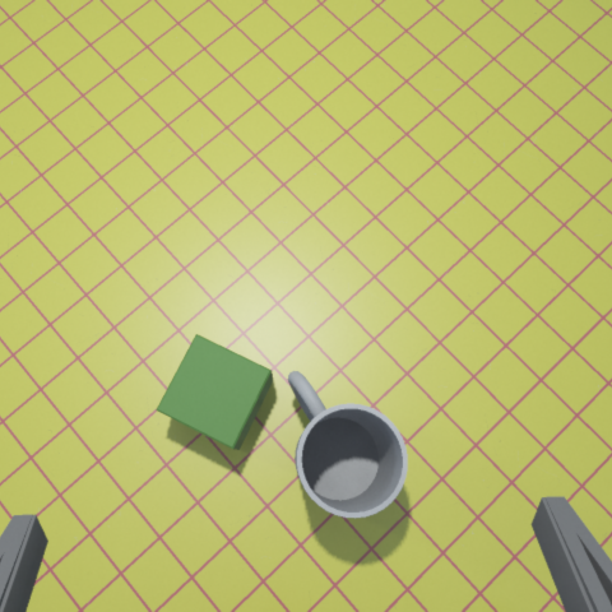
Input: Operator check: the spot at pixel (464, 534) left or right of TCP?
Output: right
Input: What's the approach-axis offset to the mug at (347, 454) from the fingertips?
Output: 22.8 centimetres
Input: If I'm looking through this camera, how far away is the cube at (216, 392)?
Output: 42.4 centimetres
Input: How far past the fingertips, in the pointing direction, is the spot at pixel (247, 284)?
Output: 34.1 centimetres
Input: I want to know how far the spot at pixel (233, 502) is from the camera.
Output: 46.4 centimetres
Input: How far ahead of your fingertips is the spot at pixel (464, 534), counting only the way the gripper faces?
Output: 18.2 centimetres
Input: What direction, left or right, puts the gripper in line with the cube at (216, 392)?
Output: left
